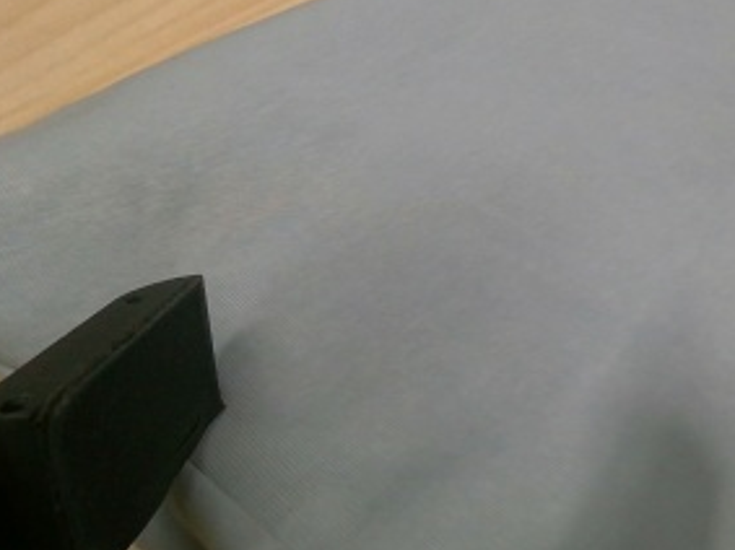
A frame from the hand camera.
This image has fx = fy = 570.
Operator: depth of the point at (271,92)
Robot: 14.9 cm
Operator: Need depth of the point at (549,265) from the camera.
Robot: 12.8 cm
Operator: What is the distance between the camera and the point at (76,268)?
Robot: 11.8 cm
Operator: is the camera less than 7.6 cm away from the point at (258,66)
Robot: No
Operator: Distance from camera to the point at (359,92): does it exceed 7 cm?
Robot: Yes
